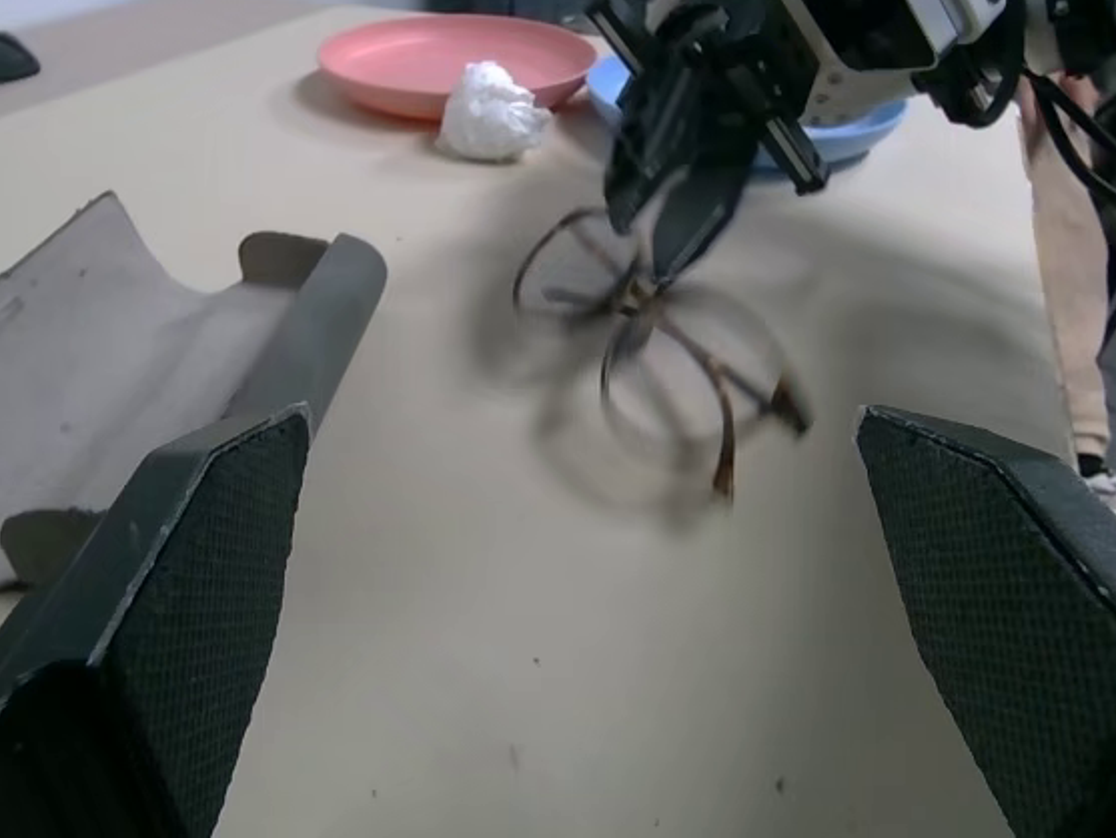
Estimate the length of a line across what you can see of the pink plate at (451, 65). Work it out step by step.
Actual size ≈ 19.2 cm
Edge pixels: (328, 76), (596, 54)
Size in pixels = √((596 - 328)² + (76 - 54)²) = 269 px
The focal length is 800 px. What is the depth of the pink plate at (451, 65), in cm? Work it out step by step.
Distance from the camera = focal length · actual size / size in pixels = 800 · 19.2 / 269 = 57.1 cm
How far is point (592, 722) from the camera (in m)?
0.177
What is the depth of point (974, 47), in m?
0.296
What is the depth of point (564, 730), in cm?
17.5
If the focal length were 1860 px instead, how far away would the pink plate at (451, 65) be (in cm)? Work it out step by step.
Distance from the camera = focal length · actual size / size in pixels = 1860 · 19.2 / 269 = 132.8 cm
